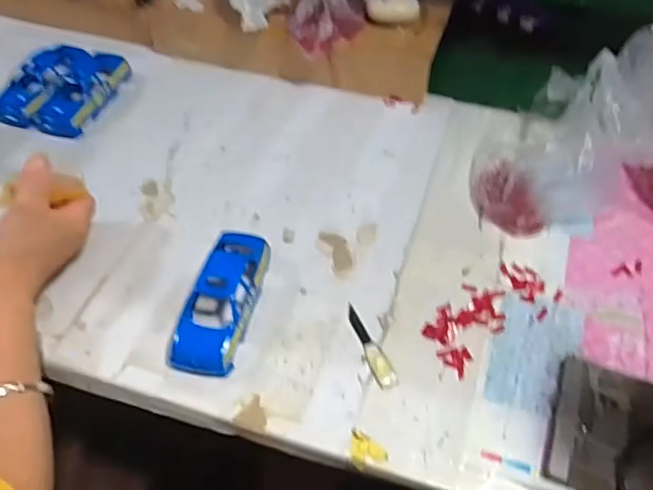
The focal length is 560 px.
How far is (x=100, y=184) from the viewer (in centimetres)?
56.6

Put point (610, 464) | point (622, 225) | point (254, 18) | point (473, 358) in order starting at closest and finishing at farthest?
point (610, 464)
point (473, 358)
point (622, 225)
point (254, 18)

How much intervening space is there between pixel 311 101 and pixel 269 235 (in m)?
0.204

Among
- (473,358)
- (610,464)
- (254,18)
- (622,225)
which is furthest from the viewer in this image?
(254,18)

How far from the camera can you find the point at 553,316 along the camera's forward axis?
0.466 m

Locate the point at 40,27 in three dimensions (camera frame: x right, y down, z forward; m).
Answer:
(-0.374, -0.285, 0.755)

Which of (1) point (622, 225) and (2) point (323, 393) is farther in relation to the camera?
(1) point (622, 225)

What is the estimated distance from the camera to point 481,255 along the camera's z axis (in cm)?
50.8

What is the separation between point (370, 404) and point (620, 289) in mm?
246

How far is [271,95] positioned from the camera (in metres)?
0.662

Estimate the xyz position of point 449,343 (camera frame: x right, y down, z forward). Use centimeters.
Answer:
(10.1, 8.1, 45.5)

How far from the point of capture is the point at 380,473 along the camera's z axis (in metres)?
0.395

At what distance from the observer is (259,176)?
1.920 ft

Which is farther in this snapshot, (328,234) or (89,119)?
(89,119)

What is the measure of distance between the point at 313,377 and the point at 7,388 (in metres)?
0.219

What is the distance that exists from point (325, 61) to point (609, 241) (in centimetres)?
36.7

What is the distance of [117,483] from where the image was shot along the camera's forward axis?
561 millimetres

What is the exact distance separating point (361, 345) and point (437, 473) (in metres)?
0.113

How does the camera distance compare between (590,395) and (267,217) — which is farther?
(267,217)

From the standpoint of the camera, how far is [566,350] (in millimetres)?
442

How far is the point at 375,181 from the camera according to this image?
57.8cm

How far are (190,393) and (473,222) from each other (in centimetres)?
30.0

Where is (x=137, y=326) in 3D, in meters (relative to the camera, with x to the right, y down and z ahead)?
(-0.158, 0.069, 0.474)
